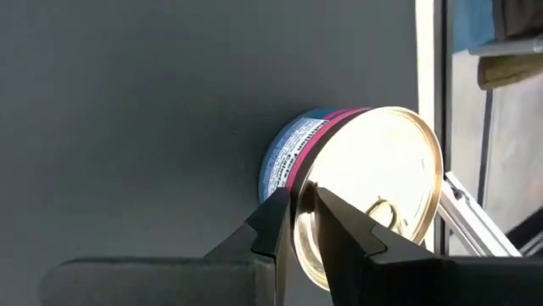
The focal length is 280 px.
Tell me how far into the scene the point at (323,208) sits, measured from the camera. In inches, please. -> 3.5 in
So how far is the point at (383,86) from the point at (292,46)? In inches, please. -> 2.7 in
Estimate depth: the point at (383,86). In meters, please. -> 0.168 m
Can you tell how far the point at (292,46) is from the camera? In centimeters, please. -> 13.4 cm
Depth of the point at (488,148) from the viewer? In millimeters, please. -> 1524 mm
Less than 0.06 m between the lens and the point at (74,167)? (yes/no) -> no
